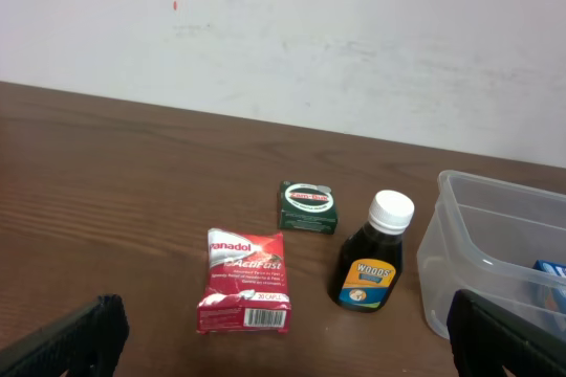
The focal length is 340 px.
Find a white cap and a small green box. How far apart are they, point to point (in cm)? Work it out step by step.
White cap: pixel (392, 208), depth ≈ 23.9 cm
Small green box: pixel (308, 211), depth ≈ 36.8 cm
Gap across the image ≈ 4.9 cm
Depth gap = 36.8 - 23.9 = 12.9 cm
Total distance = sqrt(gap across the image^2 + depth gap^2) = sqrt(4.9^2 + 12.9^2) = 13.8 cm
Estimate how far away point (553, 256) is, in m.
0.371
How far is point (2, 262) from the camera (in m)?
0.290
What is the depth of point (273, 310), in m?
0.253
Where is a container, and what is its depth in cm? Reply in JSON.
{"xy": [503, 225], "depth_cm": 35.2}
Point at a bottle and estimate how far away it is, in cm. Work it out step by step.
Position in the image: (368, 270)
Opposite edges: (346, 241), (402, 260)
Apparent size = sqrt((402 - 346)^2 + (260 - 241)^2) = 59 px
True size ≈ 4.4 cm
Depth = focal length * true size / apparent size = 340 * 4.4 / 59 = 25.4 cm
